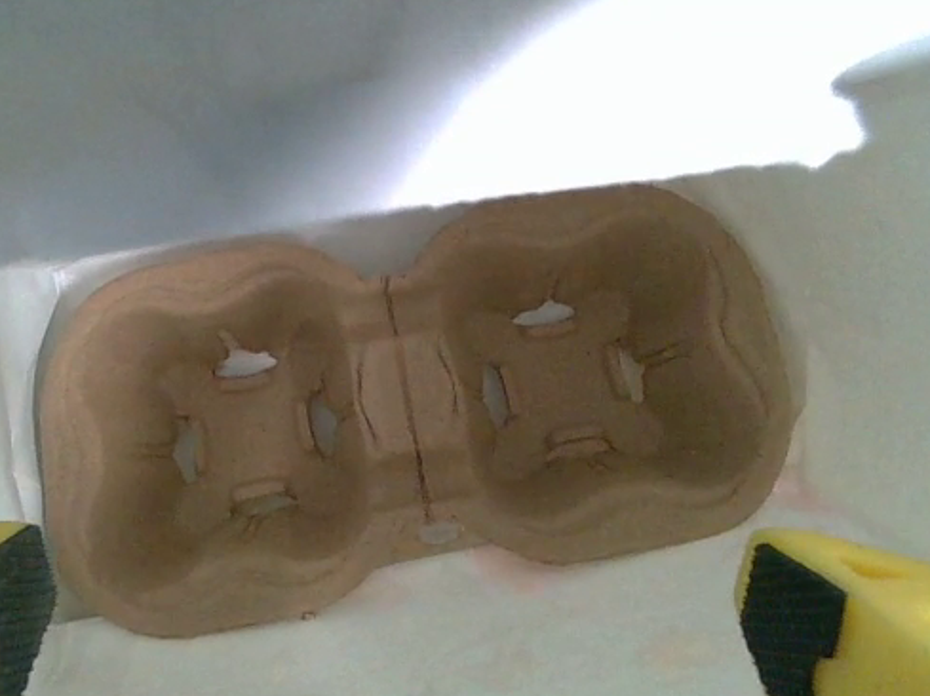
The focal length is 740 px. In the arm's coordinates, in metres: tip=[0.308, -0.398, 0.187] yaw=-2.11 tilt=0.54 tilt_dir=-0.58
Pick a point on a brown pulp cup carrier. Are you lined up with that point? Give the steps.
Brown pulp cup carrier: at (272, 426)
Where the gripper would land: (379, 426)
Gap right in the picture ≈ -0.037 m
Gap up in the picture ≈ -0.001 m
Picture right, in the arm's axes = (cos(yaw), sin(yaw)) = (cos(-2.11), sin(-2.11)) = (-0.513, -0.858)
Picture up, in the arm's axes = (-sin(yaw), cos(yaw)) = (0.858, -0.513)
Move = gap right * picture right + gap up * picture up = -0.037 * (-0.513, -0.858) + (-0.001) * (0.858, -0.513) = (0.018, 0.032) m
New position = tip + move = (0.308, -0.398) + (0.018, 0.032) = (0.326, -0.366) m
Length of the move = sqrt(0.018^2 + 0.032^2) = 0.037 m
Lined up (within 0.02 m)? 0.037 >= 0.02, so no
